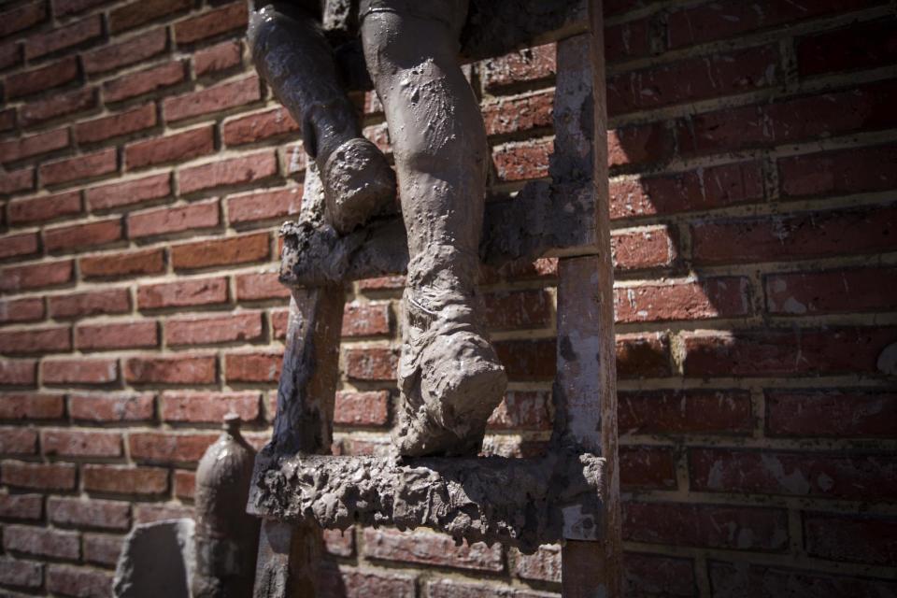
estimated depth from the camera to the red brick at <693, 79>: 1.34 m
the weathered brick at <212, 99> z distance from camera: 1.68 m
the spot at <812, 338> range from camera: 1.27 m
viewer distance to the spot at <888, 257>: 1.24 m
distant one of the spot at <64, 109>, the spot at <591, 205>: the spot at <64, 109>
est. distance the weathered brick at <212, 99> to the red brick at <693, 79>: 0.77 m
